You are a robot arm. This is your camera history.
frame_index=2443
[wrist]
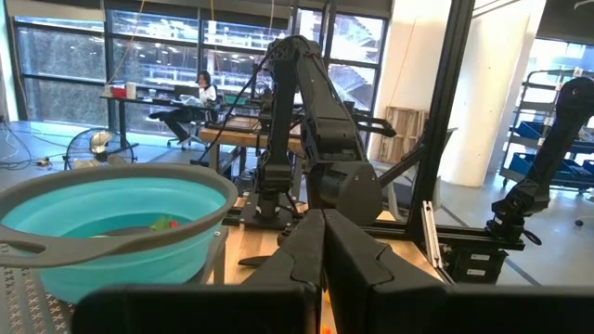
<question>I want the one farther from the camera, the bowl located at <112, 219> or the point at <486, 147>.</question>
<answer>point at <486, 147></answer>
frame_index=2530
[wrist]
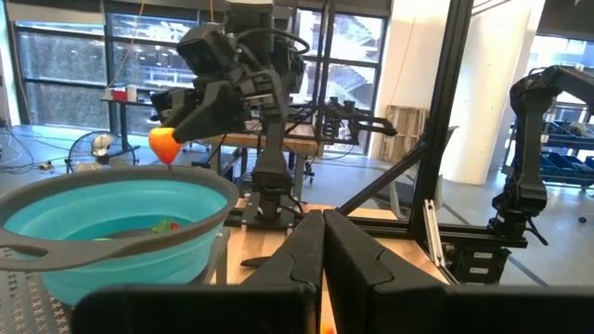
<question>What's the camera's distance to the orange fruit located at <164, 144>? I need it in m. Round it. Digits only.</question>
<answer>0.3</answer>
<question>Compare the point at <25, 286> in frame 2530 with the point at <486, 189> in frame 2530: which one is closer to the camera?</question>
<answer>point at <25, 286> in frame 2530</answer>
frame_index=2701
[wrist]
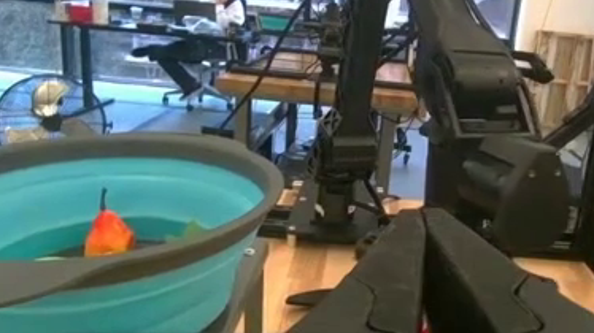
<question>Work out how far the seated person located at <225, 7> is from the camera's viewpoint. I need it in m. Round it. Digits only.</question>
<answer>3.7</answer>
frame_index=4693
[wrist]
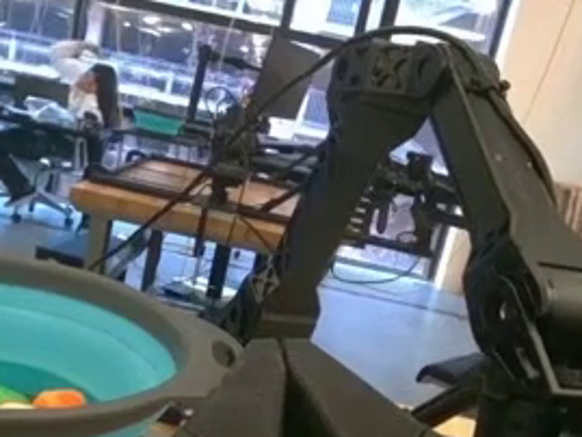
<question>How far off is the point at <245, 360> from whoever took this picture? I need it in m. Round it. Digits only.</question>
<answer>0.1</answer>
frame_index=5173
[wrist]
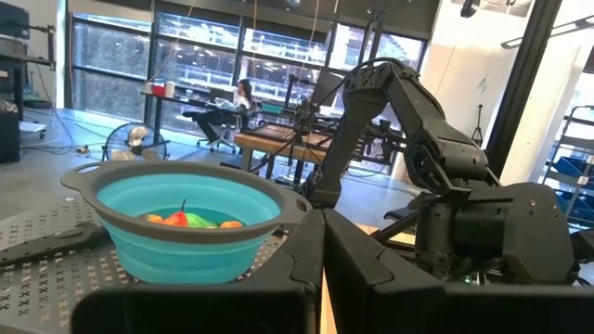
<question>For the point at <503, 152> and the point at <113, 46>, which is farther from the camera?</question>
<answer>point at <113, 46></answer>
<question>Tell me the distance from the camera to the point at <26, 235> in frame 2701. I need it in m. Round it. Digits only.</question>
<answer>0.4</answer>
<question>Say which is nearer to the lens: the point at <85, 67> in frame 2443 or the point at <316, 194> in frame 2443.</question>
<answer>point at <316, 194> in frame 2443</answer>
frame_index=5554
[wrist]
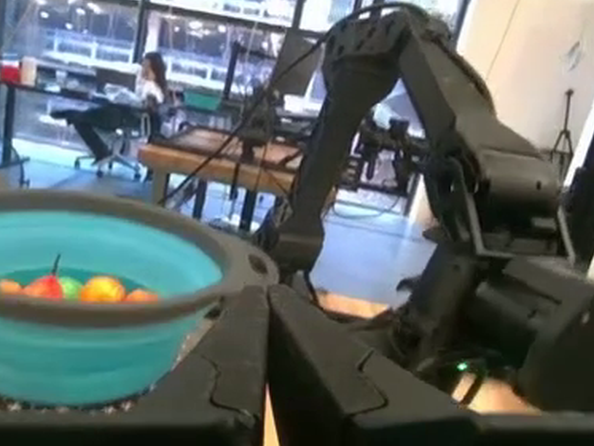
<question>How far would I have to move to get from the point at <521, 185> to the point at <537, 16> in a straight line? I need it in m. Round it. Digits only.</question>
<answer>4.1</answer>
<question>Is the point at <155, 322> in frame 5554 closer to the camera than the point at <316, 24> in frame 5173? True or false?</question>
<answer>True.</answer>
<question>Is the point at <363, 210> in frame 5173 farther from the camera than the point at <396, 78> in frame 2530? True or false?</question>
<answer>False.</answer>
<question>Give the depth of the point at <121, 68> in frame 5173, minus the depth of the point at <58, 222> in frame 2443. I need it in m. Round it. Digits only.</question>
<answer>4.0</answer>
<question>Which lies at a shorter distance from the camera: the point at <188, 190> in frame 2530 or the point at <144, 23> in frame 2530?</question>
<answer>point at <188, 190> in frame 2530</answer>
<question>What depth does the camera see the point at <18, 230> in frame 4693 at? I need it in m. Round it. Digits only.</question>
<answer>3.5</answer>
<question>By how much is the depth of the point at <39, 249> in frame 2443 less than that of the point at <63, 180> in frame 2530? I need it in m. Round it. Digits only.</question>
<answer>0.1</answer>
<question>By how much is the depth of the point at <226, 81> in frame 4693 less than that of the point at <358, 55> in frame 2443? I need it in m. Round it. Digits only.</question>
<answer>1.0</answer>
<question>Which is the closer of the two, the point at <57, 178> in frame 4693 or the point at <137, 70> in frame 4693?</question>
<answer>point at <57, 178> in frame 4693</answer>
